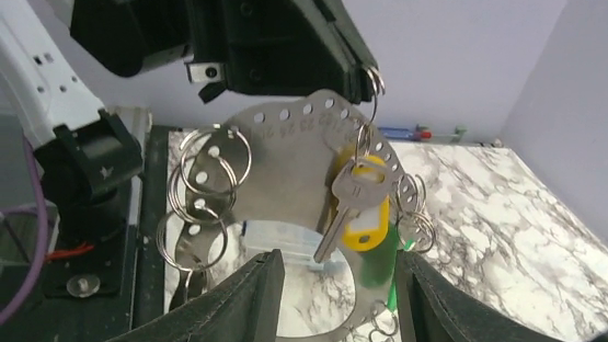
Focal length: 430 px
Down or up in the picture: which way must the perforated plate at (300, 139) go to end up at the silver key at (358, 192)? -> Down
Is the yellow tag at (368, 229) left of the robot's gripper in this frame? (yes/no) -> No
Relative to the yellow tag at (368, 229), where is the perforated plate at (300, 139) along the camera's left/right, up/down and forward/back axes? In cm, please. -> 2.6 centimeters to the left, 3.5 centimeters up, 1.7 centimeters back
